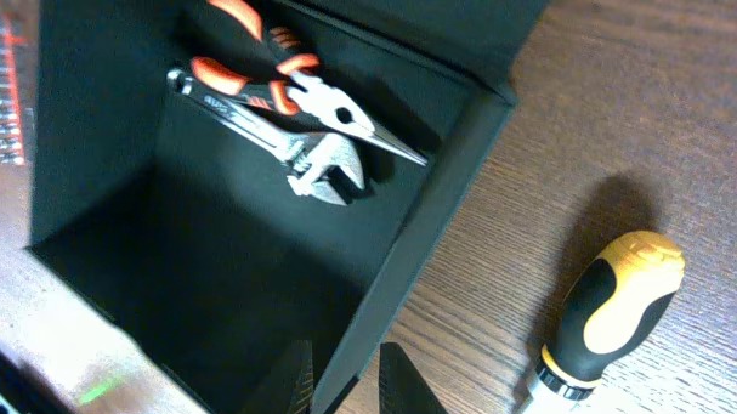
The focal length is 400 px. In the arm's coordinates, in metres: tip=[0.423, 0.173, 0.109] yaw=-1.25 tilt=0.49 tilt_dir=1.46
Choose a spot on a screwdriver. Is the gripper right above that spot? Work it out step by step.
Screwdriver: at (628, 284)
Spot straight below the gripper: (447, 239)
Error right in the picture ≈ 0.071 m
Error up in the picture ≈ 0.000 m
Picture right, in the arm's axes = (cos(yaw), sin(yaw)) = (cos(-1.25), sin(-1.25)) = (0.315, -0.949)
Picture up, in the arm's axes = (-sin(yaw), cos(yaw)) = (0.949, 0.315)
Move = error right × picture right + error up × picture up = 0.071 × (0.315, -0.949) + 0.000 × (0.949, 0.315) = (0.022, -0.067) m
New position = tip + move = (0.423, 0.173) + (0.022, -0.067) = (0.445, 0.106) m
Length of the move = √(0.022² + (-0.067)²) = 0.071 m
Lined up (within 0.02 m)? 0.071 ≥ 0.02, so no
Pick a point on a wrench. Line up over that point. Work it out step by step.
Wrench: at (312, 152)
Spot straight below the gripper: (447, 239)
Error right in the picture ≈ -0.069 m
Error up in the picture ≈ 0.042 m
Picture right, in the arm's axes = (cos(yaw), sin(yaw)) = (cos(-1.25), sin(-1.25)) = (0.315, -0.949)
Picture up, in the arm's axes = (-sin(yaw), cos(yaw)) = (0.949, 0.315)
Move = error right × picture right + error up × picture up = -0.069 × (0.315, -0.949) + 0.042 × (0.949, 0.315) = (0.018, 0.079) m
New position = tip + move = (0.423, 0.173) + (0.018, 0.079) = (0.441, 0.252) m
Length of the move = √(0.018² + 0.079²) = 0.081 m
Lined up before moving (within 0.02 m)? 0.081 ≥ 0.02, so no
